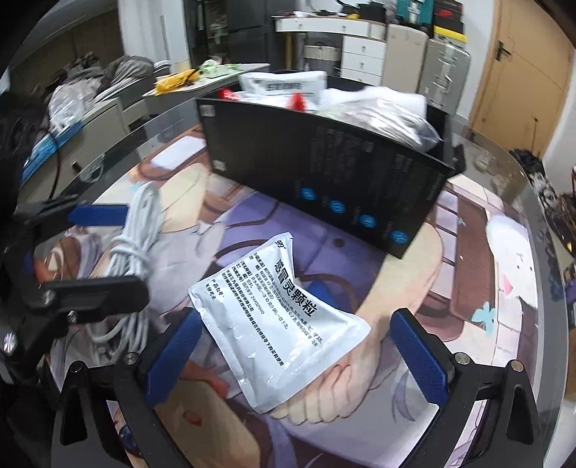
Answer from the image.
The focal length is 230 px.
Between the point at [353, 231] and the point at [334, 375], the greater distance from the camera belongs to the point at [353, 231].
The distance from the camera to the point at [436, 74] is 109 centimeters.
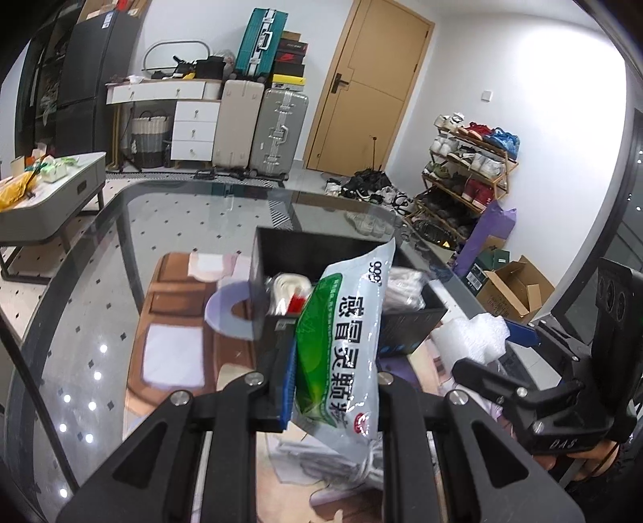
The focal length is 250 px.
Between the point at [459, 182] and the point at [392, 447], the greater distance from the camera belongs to the point at [459, 182].
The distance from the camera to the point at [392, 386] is 7 centimeters.
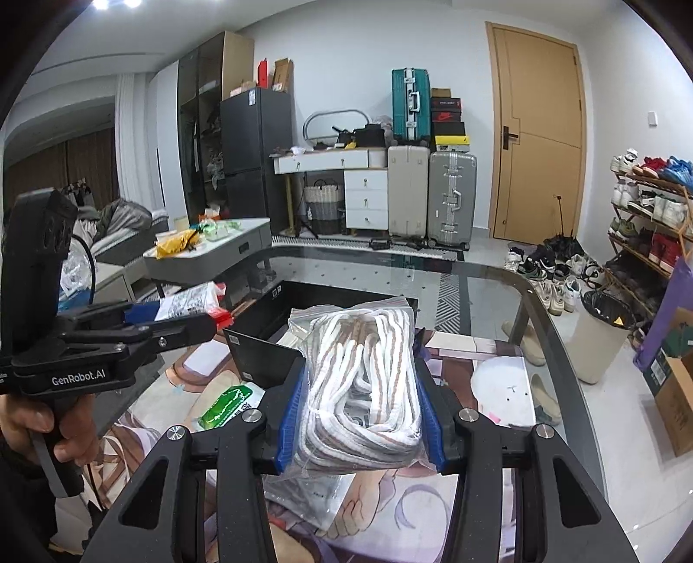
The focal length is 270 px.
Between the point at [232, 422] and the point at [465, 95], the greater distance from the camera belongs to the point at [465, 95].
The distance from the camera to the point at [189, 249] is 104 centimeters.
